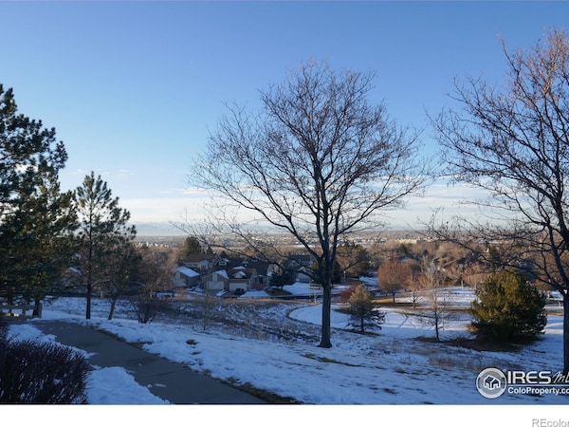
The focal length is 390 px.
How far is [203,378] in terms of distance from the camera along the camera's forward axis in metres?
5.52

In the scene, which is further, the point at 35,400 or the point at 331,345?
the point at 331,345

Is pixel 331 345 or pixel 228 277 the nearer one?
pixel 331 345

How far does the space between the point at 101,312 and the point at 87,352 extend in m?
26.0

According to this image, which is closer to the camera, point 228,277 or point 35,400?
point 35,400

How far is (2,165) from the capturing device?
32.8ft

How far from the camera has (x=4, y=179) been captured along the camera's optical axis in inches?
388

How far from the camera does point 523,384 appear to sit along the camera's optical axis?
18.1 ft

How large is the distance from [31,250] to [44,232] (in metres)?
1.14

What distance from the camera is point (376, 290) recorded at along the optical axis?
185 feet

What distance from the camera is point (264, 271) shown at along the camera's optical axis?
59.2m

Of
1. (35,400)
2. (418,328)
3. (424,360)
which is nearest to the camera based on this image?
(35,400)

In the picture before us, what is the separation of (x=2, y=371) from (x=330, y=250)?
25.8 feet

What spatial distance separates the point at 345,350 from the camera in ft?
34.5

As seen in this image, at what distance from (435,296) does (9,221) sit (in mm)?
25478

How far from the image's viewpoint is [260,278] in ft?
194

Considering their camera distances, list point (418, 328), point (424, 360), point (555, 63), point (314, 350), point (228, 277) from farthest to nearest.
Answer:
point (228, 277)
point (418, 328)
point (424, 360)
point (314, 350)
point (555, 63)

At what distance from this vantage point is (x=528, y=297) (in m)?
21.2

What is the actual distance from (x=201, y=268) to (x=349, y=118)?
5145 cm

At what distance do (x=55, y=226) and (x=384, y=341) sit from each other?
1713 cm

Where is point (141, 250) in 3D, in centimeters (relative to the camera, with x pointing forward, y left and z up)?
(2514, 906, -232)

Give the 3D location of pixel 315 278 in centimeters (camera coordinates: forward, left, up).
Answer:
(1016, -80, -168)

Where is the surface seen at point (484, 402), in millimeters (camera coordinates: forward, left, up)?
(4760, -2428, -2300)
